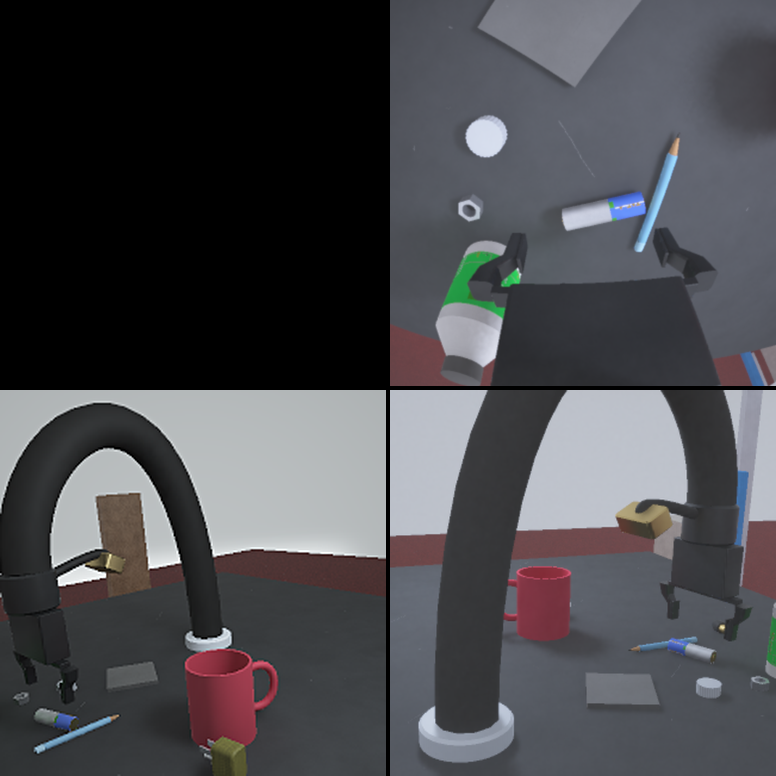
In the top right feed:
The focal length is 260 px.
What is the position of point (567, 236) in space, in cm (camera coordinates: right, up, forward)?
(-1.4, -3.9, 23.6)

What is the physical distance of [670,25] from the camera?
151 millimetres

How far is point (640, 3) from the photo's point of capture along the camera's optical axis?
14.3 cm

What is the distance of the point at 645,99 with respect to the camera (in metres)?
0.178

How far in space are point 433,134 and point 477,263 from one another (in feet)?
0.373

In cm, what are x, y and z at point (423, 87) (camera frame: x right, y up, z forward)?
(-12.1, 7.9, 16.4)

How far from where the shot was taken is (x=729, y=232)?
245mm

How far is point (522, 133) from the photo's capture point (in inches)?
7.37

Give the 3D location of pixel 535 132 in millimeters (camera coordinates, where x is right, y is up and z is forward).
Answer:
(-34, 44, 187)

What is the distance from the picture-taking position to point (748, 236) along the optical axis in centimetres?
25.0

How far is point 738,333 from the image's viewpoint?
37.0 centimetres

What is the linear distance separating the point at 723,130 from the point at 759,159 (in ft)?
0.177

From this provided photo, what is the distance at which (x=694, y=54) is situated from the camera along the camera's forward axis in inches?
6.34

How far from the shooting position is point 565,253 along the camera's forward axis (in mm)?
246
